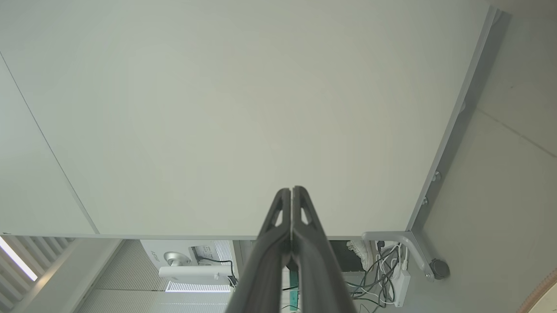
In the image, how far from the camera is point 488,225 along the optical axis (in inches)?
23.51

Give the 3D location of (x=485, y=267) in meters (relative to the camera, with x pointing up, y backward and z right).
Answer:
(-0.305, -0.595, 0.570)

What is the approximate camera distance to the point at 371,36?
577mm

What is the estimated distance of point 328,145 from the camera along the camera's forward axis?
2.343ft

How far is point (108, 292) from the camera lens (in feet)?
9.269

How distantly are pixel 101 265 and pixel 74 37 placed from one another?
10.827ft

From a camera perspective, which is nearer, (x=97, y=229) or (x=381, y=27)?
(x=381, y=27)

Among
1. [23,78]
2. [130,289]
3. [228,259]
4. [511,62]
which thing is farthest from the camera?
[130,289]

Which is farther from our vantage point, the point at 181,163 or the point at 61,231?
the point at 61,231

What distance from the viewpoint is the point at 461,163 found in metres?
0.713

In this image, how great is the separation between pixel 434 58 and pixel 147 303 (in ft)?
11.578

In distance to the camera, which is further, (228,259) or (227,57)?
(228,259)

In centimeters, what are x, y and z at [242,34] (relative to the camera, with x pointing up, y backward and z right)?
(28.7, -58.4, -8.3)

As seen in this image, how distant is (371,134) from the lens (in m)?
0.695

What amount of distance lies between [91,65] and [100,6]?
143 mm

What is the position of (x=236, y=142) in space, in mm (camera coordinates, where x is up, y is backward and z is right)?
(42, -719, -125)

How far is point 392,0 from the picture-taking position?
1.774ft

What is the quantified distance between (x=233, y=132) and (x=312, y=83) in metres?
0.260

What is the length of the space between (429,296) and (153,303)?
3.060m

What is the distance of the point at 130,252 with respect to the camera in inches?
123.37

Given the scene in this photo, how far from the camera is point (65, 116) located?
2.246ft

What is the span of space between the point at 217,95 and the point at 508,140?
74.8 centimetres

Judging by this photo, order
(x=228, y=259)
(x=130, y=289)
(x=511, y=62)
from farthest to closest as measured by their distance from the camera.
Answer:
(x=130, y=289) > (x=228, y=259) > (x=511, y=62)
